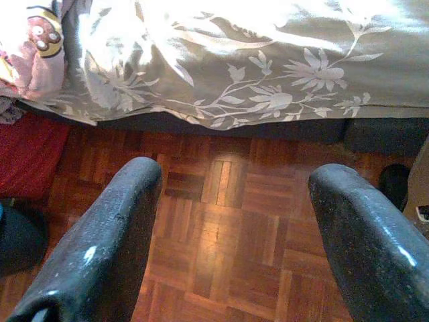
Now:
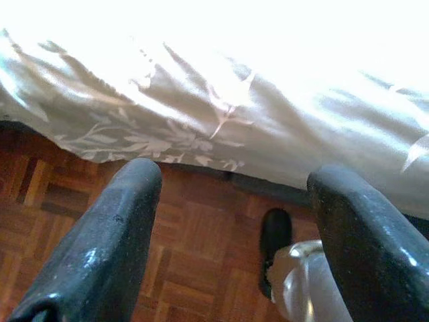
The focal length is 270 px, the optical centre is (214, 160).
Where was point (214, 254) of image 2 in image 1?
hidden
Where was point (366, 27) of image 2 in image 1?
out of view
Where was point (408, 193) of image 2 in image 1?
out of view
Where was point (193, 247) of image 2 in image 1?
[307, 213]
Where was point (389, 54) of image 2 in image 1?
out of view
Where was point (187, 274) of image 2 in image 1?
[305, 240]
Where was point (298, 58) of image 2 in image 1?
out of view
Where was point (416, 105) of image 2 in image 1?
out of view
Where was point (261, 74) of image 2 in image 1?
out of view
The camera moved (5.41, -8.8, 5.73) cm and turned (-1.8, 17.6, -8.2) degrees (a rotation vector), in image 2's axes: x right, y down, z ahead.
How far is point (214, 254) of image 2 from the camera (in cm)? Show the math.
Match in image 1: hidden, so can't triangulate
Depth by eye ≈ 67.8 cm
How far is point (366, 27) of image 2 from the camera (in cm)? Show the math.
Match in image 1: out of view, so can't triangulate
Depth by eye ≈ 25.5 cm
